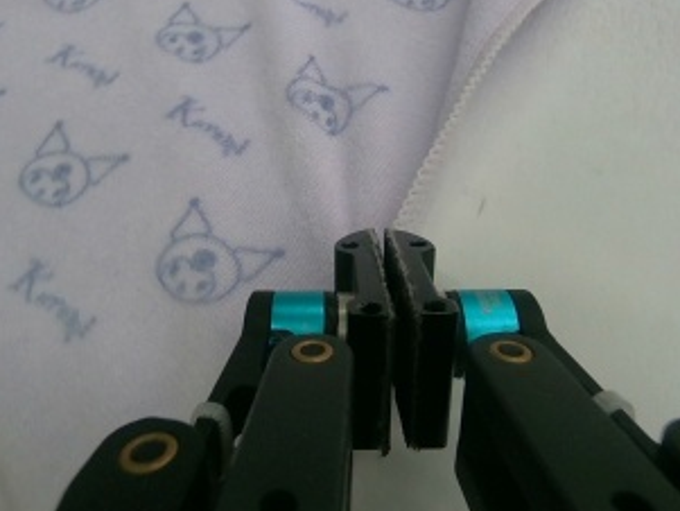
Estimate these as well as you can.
The z-distance from the camera to pixel (649, 186) is 127 mm.
The Euclidean distance from the cloth at (75, 120) to pixel (324, 148) measures 78 mm.
The depth of the cloth at (75, 120) is 149 mm.
Of the pair pixel (324, 148) and pixel (489, 392), the one farther out is pixel (324, 148).
The estimated depth of pixel (428, 66) from the camera is 150 mm.
The depth of pixel (602, 80) is 145 mm.
Relative to the camera, pixel (3, 170) sits at a depth of 142 mm.
